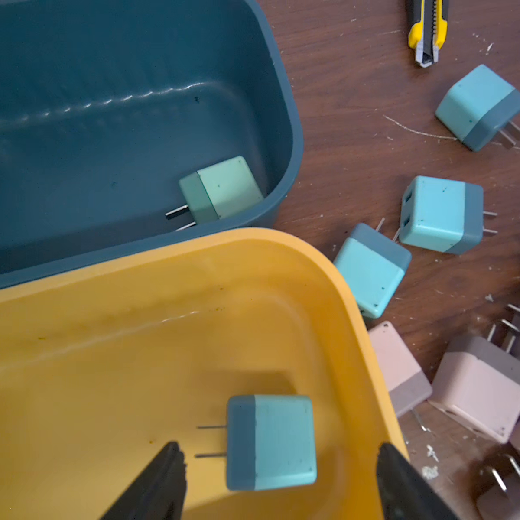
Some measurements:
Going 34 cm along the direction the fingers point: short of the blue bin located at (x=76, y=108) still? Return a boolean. False
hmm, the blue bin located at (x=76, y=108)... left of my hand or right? left
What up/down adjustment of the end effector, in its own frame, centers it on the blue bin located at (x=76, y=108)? 9.9 cm up
